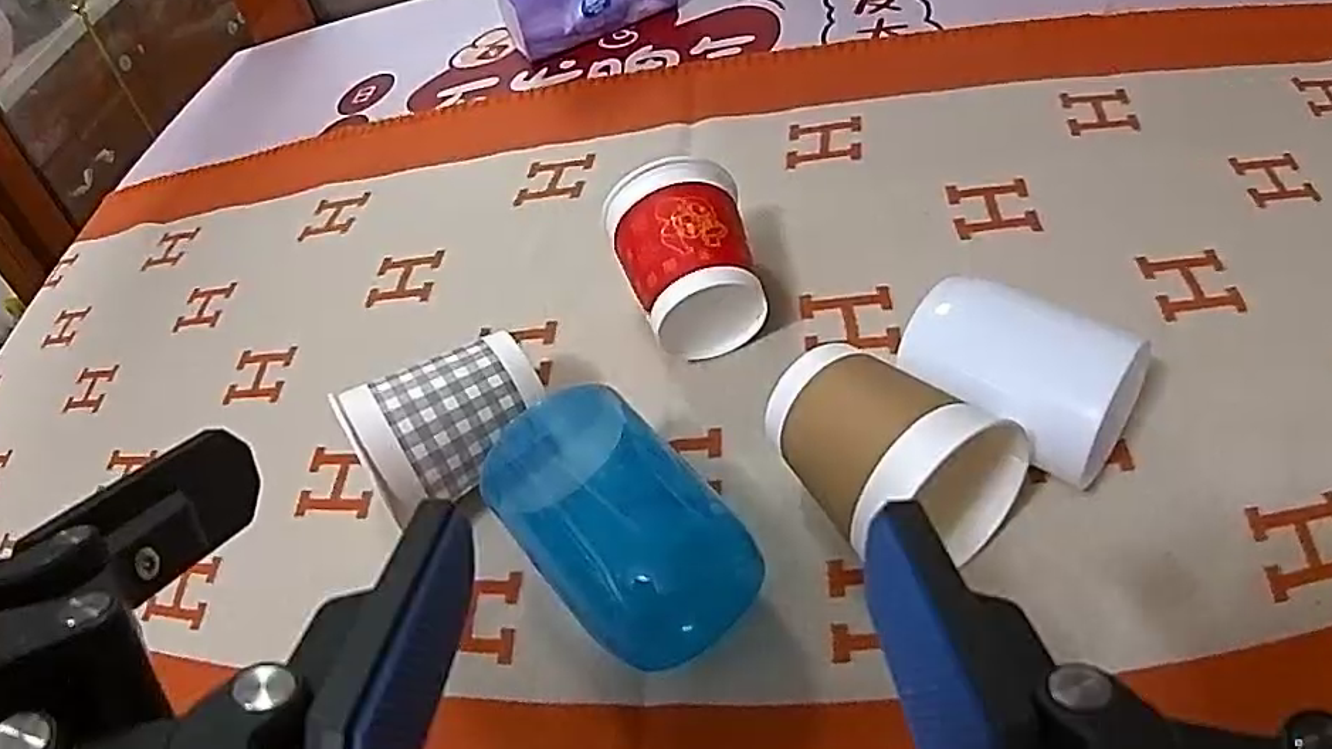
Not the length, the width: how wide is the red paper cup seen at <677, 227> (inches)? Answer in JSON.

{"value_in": 2.3}

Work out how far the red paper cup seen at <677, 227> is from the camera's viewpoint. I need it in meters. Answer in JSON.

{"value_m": 0.394}

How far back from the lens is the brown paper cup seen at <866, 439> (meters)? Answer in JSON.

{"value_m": 0.290}

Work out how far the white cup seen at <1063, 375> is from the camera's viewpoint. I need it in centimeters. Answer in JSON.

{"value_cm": 29.0}

